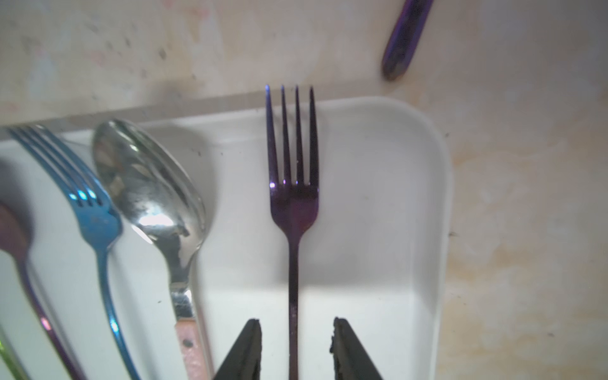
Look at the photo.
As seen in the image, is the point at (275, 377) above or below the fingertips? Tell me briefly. In the image, the point at (275, 377) is below the fingertips.
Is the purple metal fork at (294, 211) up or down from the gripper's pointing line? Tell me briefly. The gripper should go up.
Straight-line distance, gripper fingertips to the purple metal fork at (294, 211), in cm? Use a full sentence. From the fingertips, the distance to the purple metal fork at (294, 211) comes to 4 cm.
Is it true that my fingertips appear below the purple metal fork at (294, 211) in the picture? Yes.
